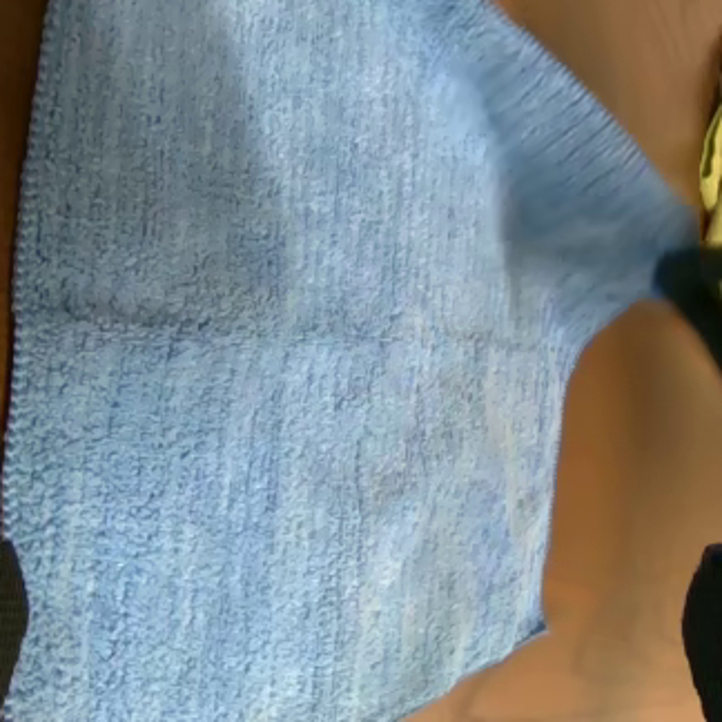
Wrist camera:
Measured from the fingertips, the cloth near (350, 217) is 17.0 centimeters away.
